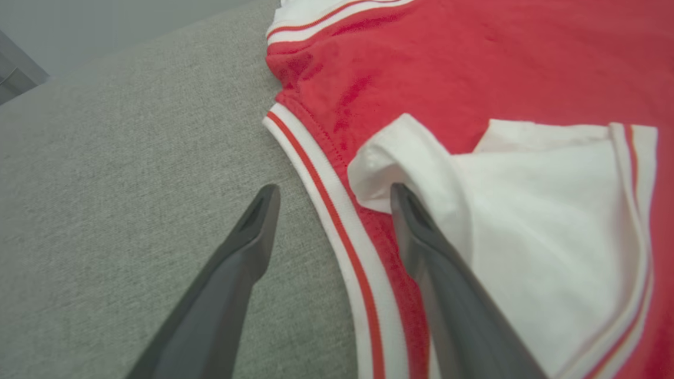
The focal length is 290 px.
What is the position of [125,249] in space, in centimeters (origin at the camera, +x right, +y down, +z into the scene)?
(-9.9, 2.8, 12.8)

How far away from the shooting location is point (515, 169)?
111 millimetres

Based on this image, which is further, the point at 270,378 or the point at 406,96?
the point at 406,96

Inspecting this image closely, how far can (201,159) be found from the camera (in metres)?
0.148

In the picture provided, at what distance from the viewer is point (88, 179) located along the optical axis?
0.151 meters

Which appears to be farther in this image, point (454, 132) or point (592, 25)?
point (592, 25)

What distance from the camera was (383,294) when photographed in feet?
0.359

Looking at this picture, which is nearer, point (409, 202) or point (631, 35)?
point (409, 202)

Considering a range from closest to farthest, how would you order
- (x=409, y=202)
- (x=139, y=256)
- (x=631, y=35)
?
(x=409, y=202) < (x=139, y=256) < (x=631, y=35)

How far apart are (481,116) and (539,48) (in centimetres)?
6.8

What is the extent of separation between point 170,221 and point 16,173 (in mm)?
131

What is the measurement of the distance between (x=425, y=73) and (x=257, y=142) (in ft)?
0.320

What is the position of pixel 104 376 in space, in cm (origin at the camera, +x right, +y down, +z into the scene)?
(-9.0, 7.4, 10.6)

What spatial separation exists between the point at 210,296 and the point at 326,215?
0.064 metres

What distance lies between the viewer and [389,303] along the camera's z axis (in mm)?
109

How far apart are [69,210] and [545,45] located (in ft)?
0.923

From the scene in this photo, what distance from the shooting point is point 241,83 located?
0.175 m

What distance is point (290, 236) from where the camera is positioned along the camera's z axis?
0.406 feet

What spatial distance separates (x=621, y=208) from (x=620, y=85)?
8.4 cm

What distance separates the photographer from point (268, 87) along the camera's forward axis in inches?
6.66

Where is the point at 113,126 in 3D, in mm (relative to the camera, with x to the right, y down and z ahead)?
(-142, -40, 170)

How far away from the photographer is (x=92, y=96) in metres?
0.193

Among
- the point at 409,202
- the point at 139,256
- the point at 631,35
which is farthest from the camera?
the point at 631,35
